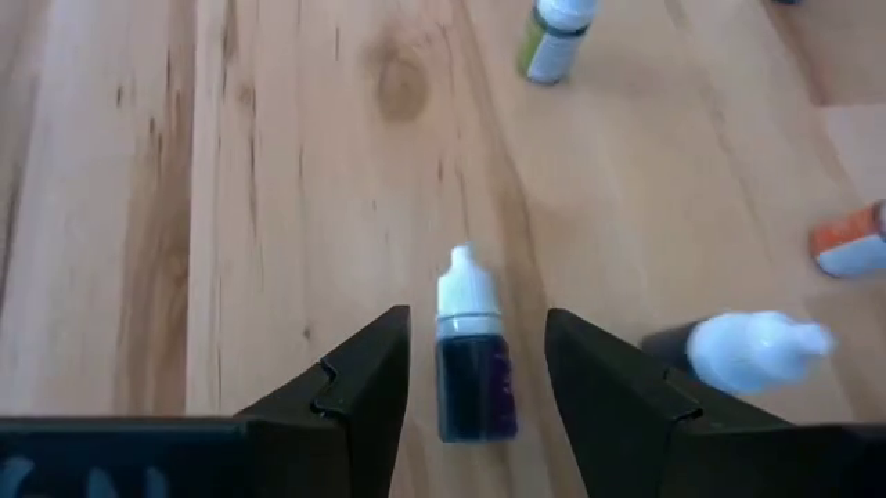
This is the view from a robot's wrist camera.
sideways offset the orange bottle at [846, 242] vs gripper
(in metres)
right: 0.110

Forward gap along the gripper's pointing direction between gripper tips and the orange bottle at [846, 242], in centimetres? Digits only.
3.1

